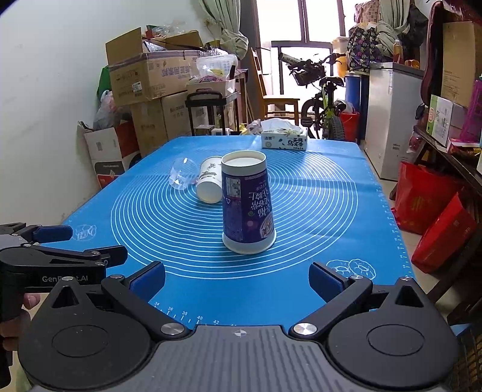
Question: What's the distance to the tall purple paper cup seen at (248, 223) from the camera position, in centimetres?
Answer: 28.1

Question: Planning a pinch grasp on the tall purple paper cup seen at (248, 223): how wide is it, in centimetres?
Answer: 6.1

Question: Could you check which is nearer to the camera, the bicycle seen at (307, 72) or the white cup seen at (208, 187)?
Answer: white cup

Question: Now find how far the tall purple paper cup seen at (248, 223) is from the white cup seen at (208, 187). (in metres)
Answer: 0.144

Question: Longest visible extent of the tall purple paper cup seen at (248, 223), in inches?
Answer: 5.4

